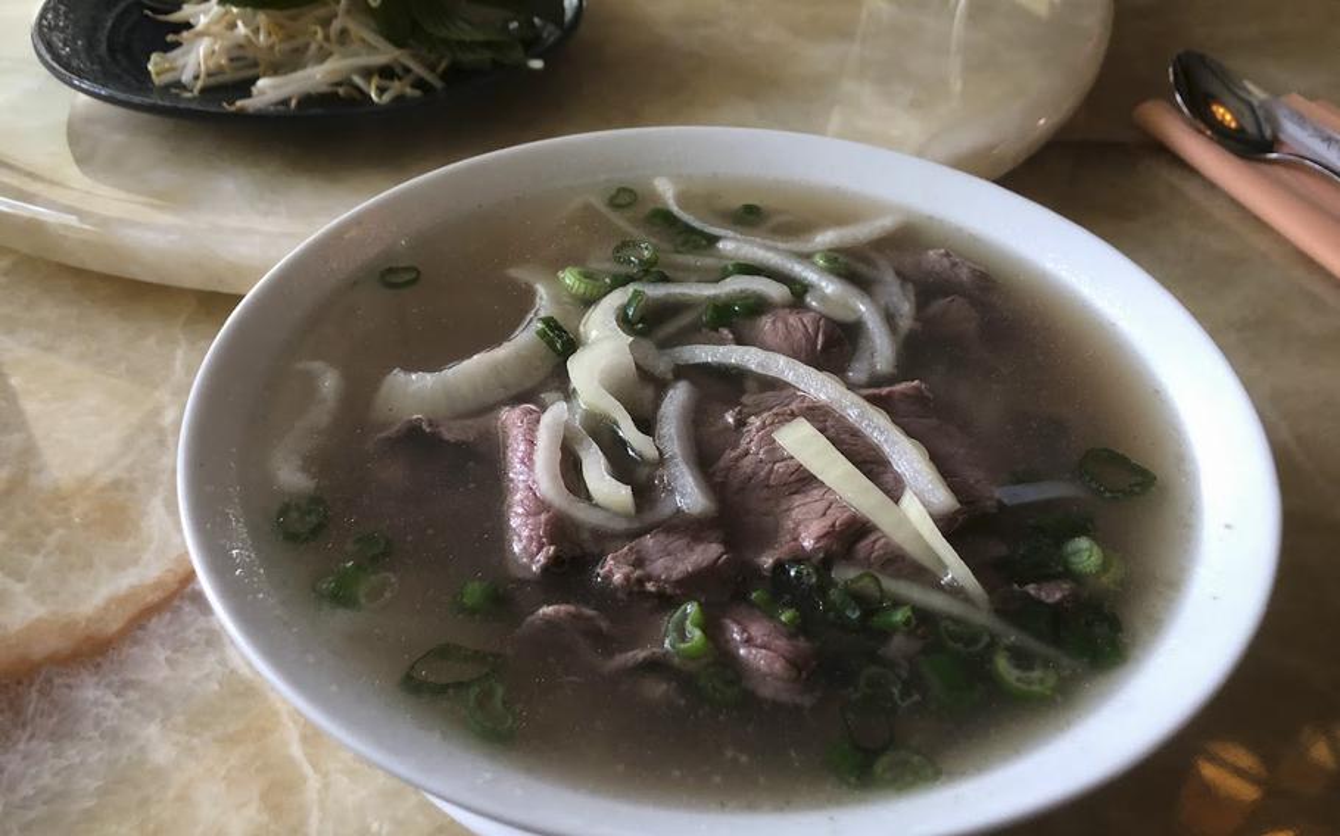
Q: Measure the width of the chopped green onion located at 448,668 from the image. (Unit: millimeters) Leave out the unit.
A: 8
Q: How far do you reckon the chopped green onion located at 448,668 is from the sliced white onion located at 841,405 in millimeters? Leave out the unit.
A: 91
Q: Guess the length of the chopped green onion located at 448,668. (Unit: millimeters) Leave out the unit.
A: 17
